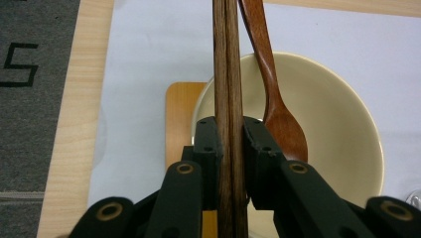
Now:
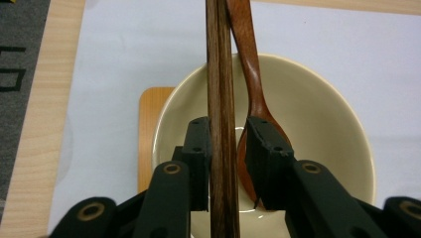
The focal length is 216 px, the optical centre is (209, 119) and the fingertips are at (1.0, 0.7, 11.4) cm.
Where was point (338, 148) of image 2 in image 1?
[351, 139]
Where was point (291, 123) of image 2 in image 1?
[308, 117]
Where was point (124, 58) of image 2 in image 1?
[151, 54]
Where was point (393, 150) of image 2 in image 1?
[399, 144]
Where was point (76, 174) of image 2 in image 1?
[111, 159]
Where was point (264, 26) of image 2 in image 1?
[279, 27]
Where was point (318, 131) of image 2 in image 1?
[332, 124]
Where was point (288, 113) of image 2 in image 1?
[304, 107]
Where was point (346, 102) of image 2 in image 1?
[358, 97]
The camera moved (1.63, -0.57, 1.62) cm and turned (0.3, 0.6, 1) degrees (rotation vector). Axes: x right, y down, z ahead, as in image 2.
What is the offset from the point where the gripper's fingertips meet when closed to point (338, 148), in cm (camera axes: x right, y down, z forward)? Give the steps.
Same point in image 1: (351, 139)
Lens distortion: small
Without the rotation = (351, 139) rotated by (-0.3, -0.6, -1) degrees = (348, 138)
Disparity in x = 348 - 338 = 10 px
Pixels from centre = 348 - 209 = 139 px
Depth = (focal length * move right - pixels from centre * move ahead) / disparity = (216 * 1.63 - 139 * 1.62) / 10 = (352.08 - 225.18) / 10 = 126.9 / 10 = 12.7 cm
Right of the camera = (x - centre x) * depth / focal length = (338 - 209) * 12.7 / 216 = 7.6 cm
Down from the camera = (y - centre y) * depth / focal length = (148 - 119) * 12.7 / 216 = 1.7 cm
Offset = (right, down, depth) - fingertips = (7.6, 1.7, 12.7) - (1.0, 0.7, 11.4) = (6.6, 1.0, 1.3) cm
Would closing now pinch that exact spot? no
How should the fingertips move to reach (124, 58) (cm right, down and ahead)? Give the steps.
Same point in image 1: (151, 54)
Lens distortion: small
Without the rotation = (151, 54) rotated by (-0.3, -0.6, -1) degrees = (148, 56)
Disparity in x = 148 - 124 = 24 px
Pixels from centre = 148 - 209 = -61 px
Depth = (focal length * move right - pixels from centre * move ahead) / disparity = (216 * 1.63 - (-61) * 1.62) / 24 = (352.08 - (-98.82)) / 24 = 450.9 / 24 = 18.8 cm
Right of the camera = (x - centre x) * depth / focal length = (124 - 209) * 18.8 / 216 = -7.4 cm
Down from the camera = (y - centre y) * depth / focal length = (58 - 119) * 18.8 / 216 = -5.3 cm
Offset = (right, down, depth) - fingertips = (-7.4, -5.3, 18.8) - (1.0, 0.7, 11.4) = (-8.4, -6.0, 7.4) cm
Would closing now pinch that exact spot? no
